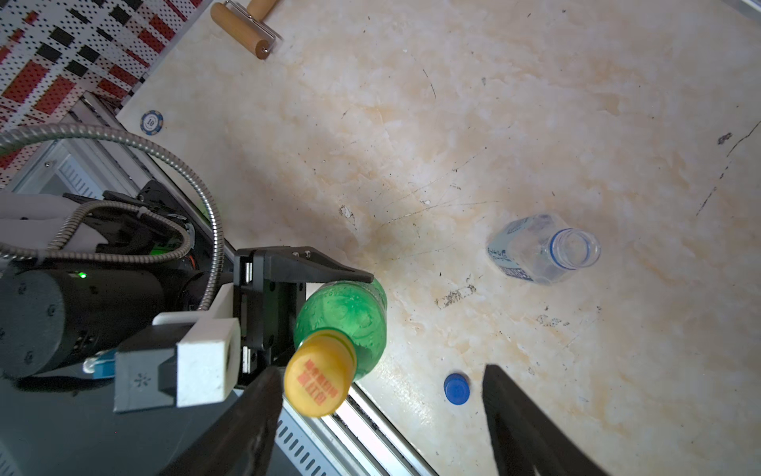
Q: How far does the TCP still need to travel forward to reach the level of the blue cap at column 456, row 384?
A: 166 mm.
Q: Which side of the fingers is the blue cap at column 456, row 384 on, and how far over?
A: Right by 92 mm.
Q: How far forward of the tool tip is the yellow-orange cap at column 313, row 385, along the tool axis?
A: 10 mm.
Q: Does the yellow-orange cap at column 313, row 385 lie on the left-hand or right-hand side of the gripper?
A: Left.
